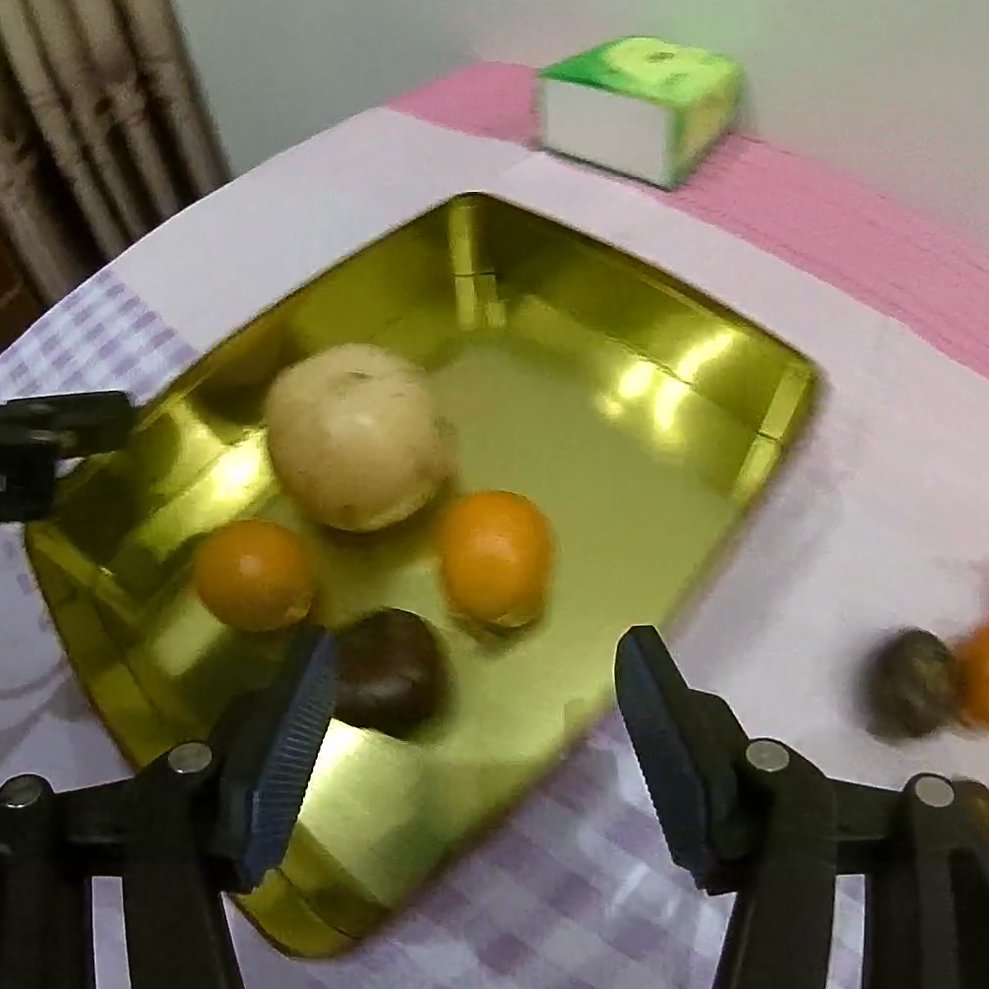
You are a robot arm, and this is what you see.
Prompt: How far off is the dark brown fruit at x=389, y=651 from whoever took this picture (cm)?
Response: The depth is 15.7 centimetres.

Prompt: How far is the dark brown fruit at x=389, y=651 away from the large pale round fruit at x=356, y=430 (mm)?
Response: 66 millimetres

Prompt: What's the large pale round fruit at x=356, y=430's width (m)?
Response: Looks like 0.056 metres.

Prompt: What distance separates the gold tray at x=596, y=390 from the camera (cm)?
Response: That's 23.8 centimetres.

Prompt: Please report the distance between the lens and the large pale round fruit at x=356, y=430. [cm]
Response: 18.0 centimetres, roughly.

